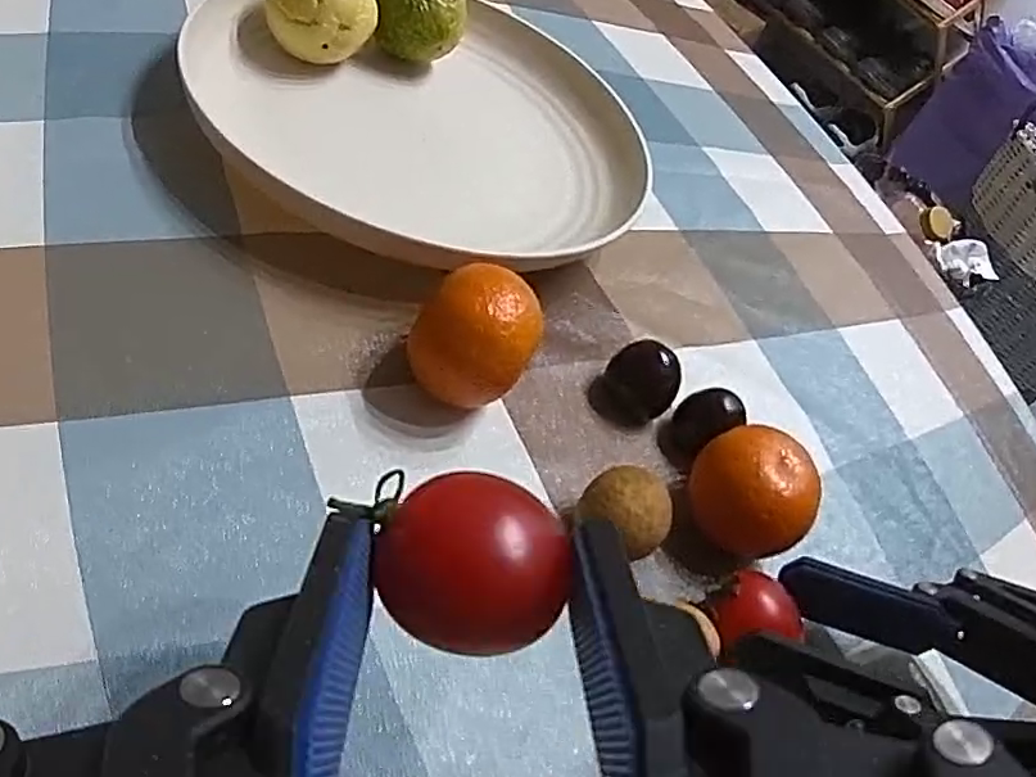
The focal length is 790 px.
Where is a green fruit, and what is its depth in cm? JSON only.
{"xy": [421, 10], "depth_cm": 32.0}
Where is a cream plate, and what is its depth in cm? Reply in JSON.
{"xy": [415, 171], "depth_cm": 30.1}
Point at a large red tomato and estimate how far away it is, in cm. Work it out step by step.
Pixel: (475, 582)
Opposite edges: (463, 655), (485, 473)
Span in the image = sqrt((485 - 463)^2 + (655 - 473)^2) = 183 px
Physical span: about 2.8 cm
Depth = focal length * physical span / span in the image = 790 * 2.8 / 183 = 12.1 cm
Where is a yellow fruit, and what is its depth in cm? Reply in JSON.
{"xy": [321, 4], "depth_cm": 29.2}
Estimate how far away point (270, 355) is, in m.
0.225
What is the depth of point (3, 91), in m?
0.252
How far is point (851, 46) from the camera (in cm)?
147.4
